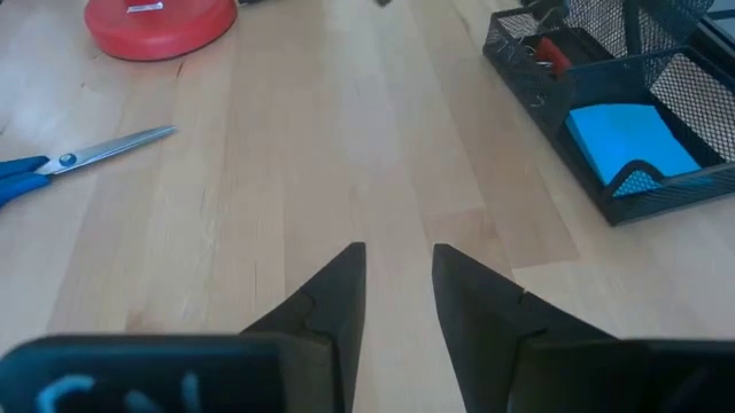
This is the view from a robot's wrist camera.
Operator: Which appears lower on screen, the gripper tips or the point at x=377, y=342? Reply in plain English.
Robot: In the picture, the point at x=377, y=342 appears lower than the gripper tips.
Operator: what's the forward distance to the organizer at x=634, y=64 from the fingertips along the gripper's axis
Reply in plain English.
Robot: 19.8 cm more.
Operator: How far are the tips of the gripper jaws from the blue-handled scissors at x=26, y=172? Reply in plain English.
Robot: About 32.2 cm straight-line.
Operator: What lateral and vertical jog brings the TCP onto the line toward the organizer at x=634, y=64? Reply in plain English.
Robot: 18.8 cm right and 5.7 cm up, then it's aligned.
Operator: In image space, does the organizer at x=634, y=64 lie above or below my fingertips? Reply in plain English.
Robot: The organizer at x=634, y=64 appears above the fingertips in the photo.
